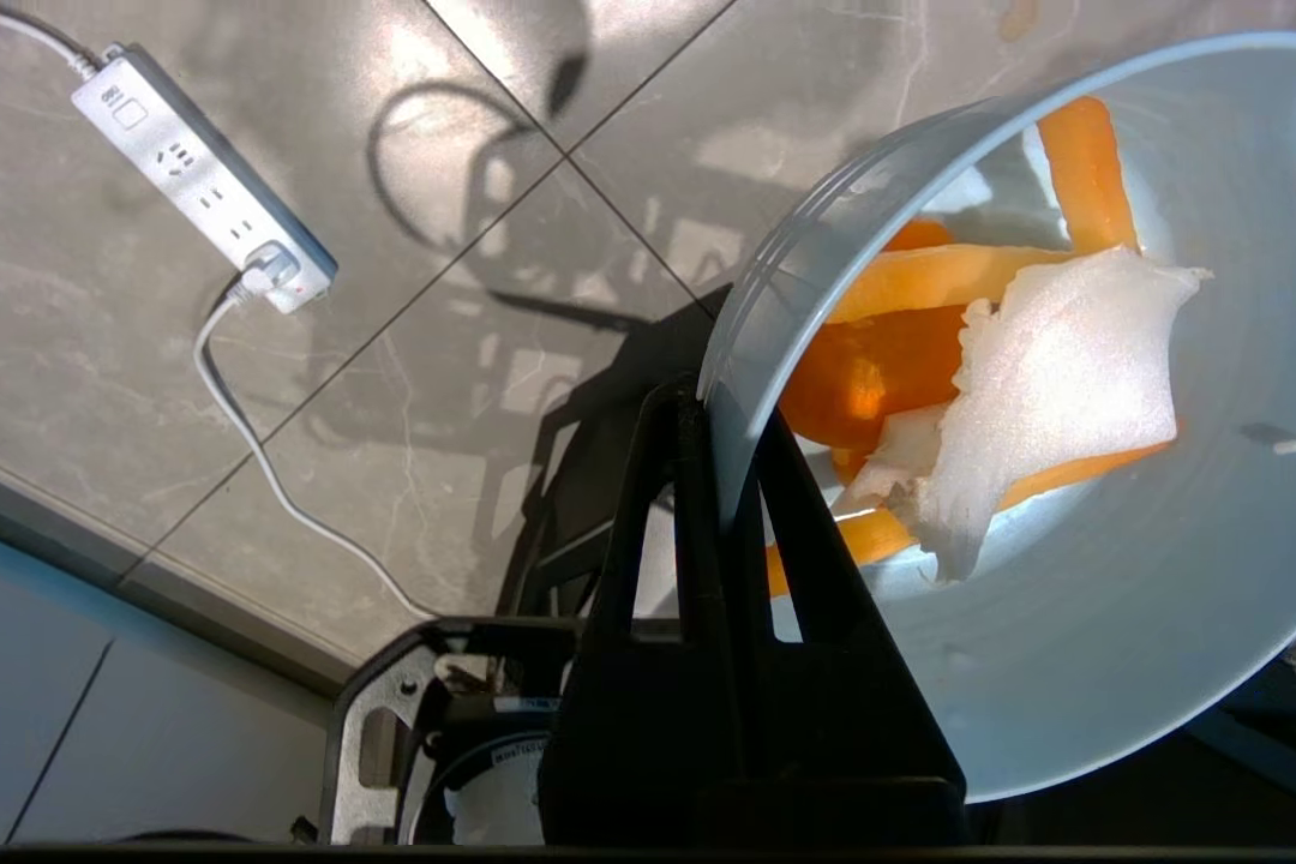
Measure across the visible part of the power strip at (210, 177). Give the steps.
True size: about 6.2 cm
Edge pixels: (180, 208), (236, 152)
Size in pixels = sqrt((236 - 180)^2 + (208 - 152)^2) = 79 px
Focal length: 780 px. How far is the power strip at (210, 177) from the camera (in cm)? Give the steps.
Depth = focal length * true size / size in pixels = 780 * 6.2 / 79 = 61.2 cm
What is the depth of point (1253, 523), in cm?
13.0
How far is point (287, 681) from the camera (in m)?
0.970
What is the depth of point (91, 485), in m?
0.778
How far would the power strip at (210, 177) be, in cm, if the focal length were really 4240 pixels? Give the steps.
Depth = focal length * true size / size in pixels = 4240 * 6.2 / 79 = 332.8 cm
